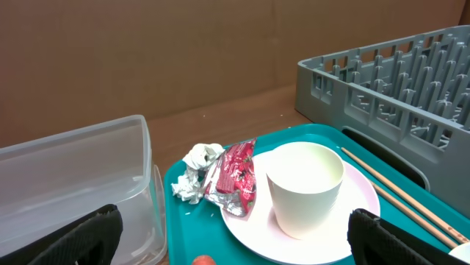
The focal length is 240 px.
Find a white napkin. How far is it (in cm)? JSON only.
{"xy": [204, 154], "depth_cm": 33.8}
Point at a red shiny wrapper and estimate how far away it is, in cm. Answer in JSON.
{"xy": [229, 179], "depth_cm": 30.1}
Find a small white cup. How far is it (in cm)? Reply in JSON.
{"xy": [305, 170], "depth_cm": 26.0}
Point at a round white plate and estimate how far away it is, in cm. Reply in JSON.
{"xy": [255, 228], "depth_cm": 27.4}
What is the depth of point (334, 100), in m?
0.410
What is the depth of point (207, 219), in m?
0.304
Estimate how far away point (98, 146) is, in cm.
35.3
